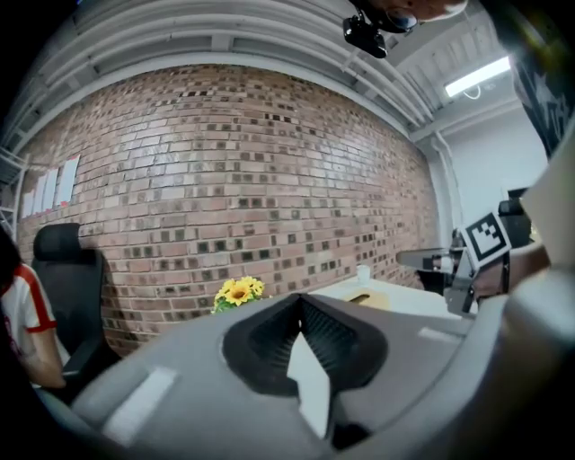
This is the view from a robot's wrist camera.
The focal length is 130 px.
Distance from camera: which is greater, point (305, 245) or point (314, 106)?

point (314, 106)

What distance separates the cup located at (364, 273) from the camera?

around 61.3 centimetres

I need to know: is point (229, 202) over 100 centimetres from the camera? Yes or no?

no

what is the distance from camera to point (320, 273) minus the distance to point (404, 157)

around -57.4 centimetres

